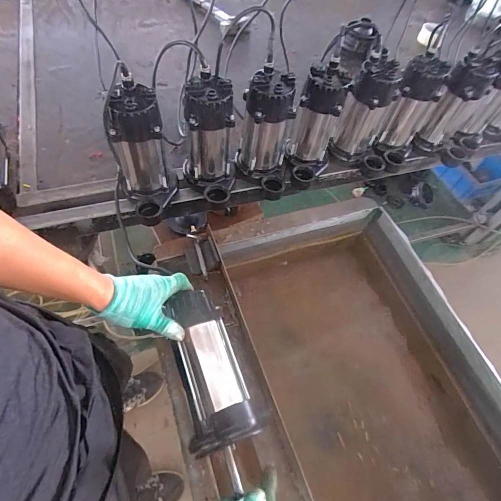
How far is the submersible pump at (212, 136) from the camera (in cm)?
69.4
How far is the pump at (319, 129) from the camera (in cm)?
75.2
